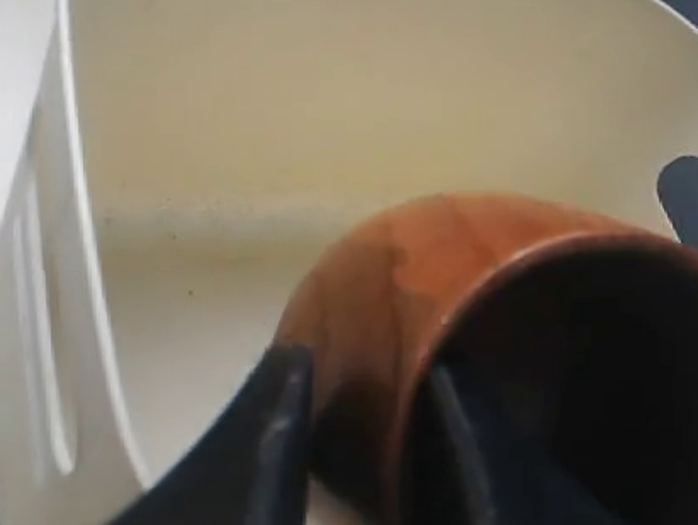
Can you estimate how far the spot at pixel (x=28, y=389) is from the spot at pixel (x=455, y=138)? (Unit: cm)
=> 19.4 cm
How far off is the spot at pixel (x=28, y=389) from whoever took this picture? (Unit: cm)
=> 20.5 cm
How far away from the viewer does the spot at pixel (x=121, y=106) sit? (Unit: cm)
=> 25.7 cm
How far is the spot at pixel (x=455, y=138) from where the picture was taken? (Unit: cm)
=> 33.5 cm
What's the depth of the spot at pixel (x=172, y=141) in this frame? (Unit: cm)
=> 28.8 cm
